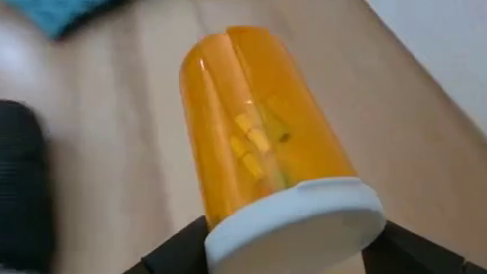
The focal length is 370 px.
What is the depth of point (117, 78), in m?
0.235
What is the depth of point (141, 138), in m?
0.203
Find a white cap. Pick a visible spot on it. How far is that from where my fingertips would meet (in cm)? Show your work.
Where the fingertips would meet: pixel (288, 229), depth ≈ 10.9 cm
White cap: pixel (298, 231), depth ≈ 7.4 cm
Ahead = object depth - fingertip depth = 7.4 - 10.9 = -3.5 cm
Right of the fingertips ≈ -0.1 cm
Down from the fingertips ≈ -0.6 cm
Distance = √(ahead² + right² + down²) = √((-3.5)² + (-0.1)² + (-0.6)²) = 3.6 cm
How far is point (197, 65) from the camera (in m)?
0.104
